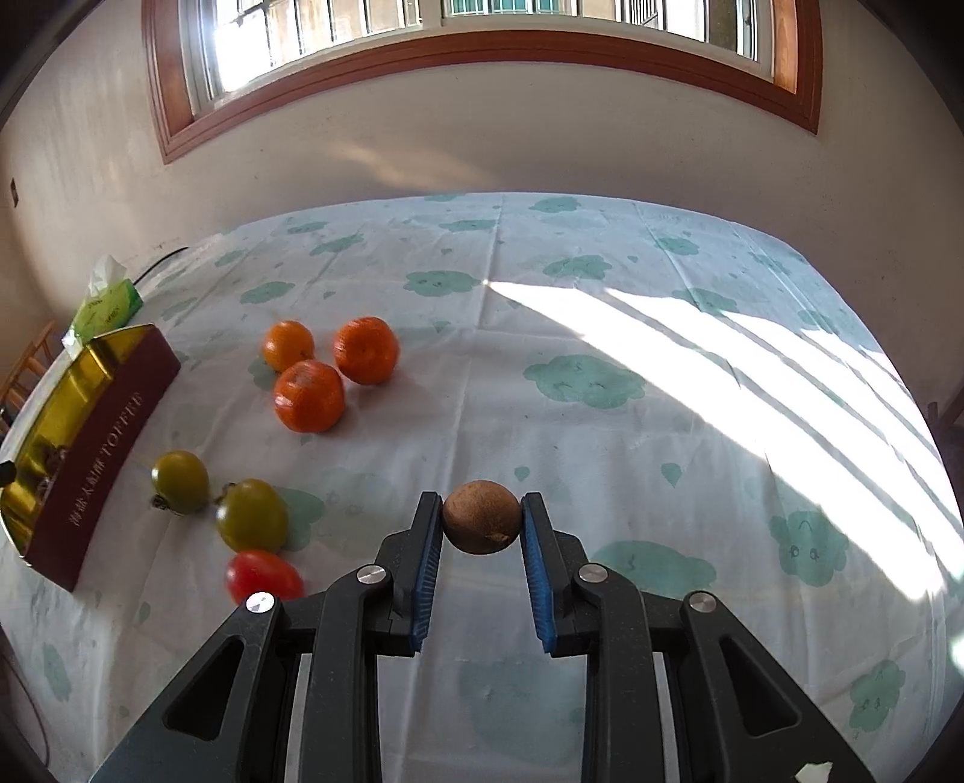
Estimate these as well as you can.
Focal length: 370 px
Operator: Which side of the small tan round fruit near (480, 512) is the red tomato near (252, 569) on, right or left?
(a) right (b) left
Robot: (b)
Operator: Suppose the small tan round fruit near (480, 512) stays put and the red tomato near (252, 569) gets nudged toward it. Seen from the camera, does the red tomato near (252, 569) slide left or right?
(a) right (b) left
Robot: (a)
